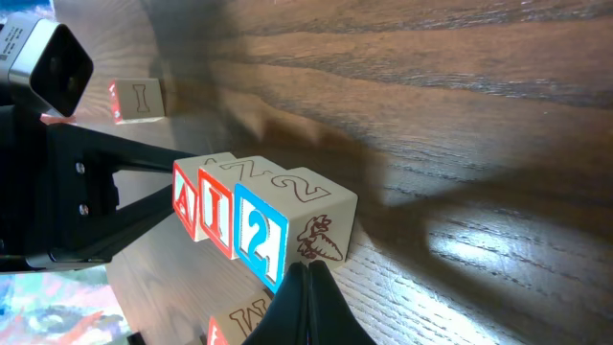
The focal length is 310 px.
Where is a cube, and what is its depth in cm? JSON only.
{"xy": [294, 209], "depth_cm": 9.2}
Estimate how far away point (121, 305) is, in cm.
68.9
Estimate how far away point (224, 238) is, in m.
0.120
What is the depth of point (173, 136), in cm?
23.1
